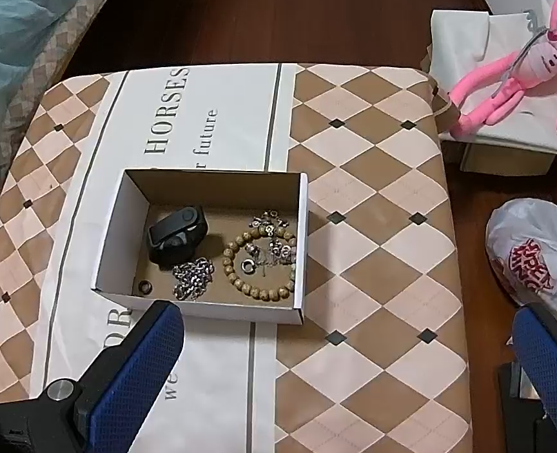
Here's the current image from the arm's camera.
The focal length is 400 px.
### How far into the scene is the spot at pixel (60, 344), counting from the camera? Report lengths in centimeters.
36.5 cm.

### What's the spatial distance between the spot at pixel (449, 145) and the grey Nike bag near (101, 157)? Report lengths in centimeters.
This photo doesn't show any grey Nike bag.

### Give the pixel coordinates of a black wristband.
(176, 235)

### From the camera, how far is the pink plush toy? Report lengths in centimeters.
68.1 cm.

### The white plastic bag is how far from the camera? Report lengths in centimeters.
58.9 cm.

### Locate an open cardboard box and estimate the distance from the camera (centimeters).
(118, 224), 35.4 cm

